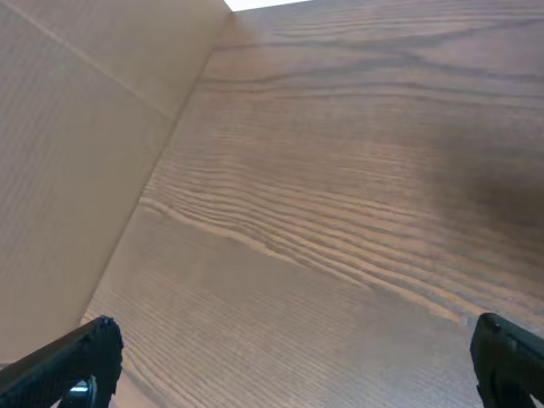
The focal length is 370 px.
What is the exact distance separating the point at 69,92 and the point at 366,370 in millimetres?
460

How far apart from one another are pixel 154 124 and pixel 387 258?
0.397 metres

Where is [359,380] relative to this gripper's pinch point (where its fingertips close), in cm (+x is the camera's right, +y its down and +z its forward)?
(6.9, 11.1, 20.2)

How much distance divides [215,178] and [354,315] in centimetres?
25.2

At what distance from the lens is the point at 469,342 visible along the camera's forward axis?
0.871ft

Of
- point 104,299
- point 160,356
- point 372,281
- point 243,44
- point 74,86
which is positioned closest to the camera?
point 372,281

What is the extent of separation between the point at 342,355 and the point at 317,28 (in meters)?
0.399

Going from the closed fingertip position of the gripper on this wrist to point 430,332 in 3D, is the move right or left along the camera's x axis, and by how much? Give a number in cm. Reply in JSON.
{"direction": "right", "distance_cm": 12.1}

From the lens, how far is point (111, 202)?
527 millimetres

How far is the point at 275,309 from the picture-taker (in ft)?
1.190

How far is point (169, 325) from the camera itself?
0.428 meters

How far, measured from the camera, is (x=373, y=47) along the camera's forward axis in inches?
16.54

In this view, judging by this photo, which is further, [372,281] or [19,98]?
[19,98]

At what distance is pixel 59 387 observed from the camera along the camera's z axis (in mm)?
75

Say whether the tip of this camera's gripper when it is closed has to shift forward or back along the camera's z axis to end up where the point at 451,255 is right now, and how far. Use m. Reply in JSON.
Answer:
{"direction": "forward", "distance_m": 0.200}

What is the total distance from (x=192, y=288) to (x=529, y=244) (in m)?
0.338

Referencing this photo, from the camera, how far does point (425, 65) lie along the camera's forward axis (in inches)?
14.73

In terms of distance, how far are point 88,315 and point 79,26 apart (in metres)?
0.377

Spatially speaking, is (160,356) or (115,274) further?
(115,274)

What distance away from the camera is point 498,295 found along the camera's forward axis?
0.875ft

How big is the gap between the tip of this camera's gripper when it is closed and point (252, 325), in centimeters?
29.0

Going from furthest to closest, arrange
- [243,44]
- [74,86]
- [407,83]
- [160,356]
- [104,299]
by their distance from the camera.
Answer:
[243,44], [104,299], [74,86], [160,356], [407,83]

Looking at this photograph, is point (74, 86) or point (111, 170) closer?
point (74, 86)

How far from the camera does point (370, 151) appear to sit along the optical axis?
372 mm

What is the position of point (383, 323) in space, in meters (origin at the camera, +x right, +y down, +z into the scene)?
(0.094, 0.100, 0.304)

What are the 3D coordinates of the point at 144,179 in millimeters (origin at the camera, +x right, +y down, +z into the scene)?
(-189, -36, 557)

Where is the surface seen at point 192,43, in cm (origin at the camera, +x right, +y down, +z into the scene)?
(-12.3, -24.8, 57.3)
